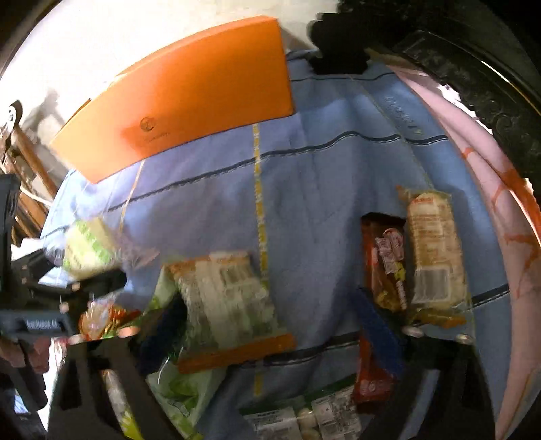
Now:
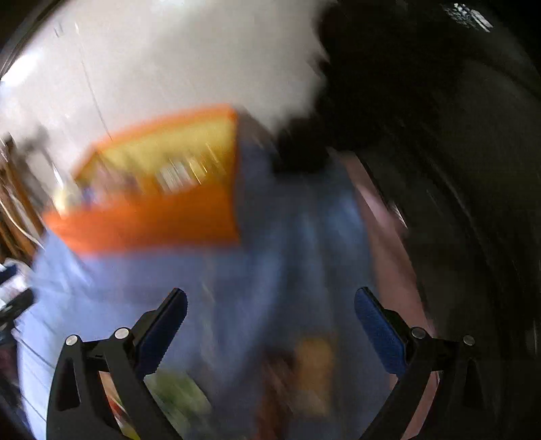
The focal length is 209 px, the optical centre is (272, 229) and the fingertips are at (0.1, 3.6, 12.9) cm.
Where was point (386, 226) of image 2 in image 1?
[444, 109]
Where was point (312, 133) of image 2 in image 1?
[348, 19]
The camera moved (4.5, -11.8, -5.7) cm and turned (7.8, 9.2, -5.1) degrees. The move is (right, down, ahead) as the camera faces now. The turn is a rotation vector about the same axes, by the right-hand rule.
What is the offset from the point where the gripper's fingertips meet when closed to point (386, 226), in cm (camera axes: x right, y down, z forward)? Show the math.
Match in image 1: (444, 109)
Lens distortion: too large to triangulate
Depth by eye ≈ 29.7 cm
Right of the camera ≈ 18.2 cm
Down from the camera ≈ -0.5 cm
From the fingertips = (right, down, depth) − fingertips = (18.2, -0.5, 29.7) − (0.1, 3.6, 12.9) = (18.1, -4.1, 16.8) cm
Between the fingers? no
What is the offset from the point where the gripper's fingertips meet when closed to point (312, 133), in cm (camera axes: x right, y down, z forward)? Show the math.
Match in image 1: (348, 19)
Lens distortion: too large to triangulate
Depth by eye ≈ 30.2 cm
Right of the camera ≈ 6.3 cm
Down from the camera ≈ -15.2 cm
From the fingertips = (right, down, depth) − fingertips = (6.3, -15.2, 30.2) − (0.1, 3.6, 12.9) = (6.2, -18.8, 17.3) cm
Between the fingers? no
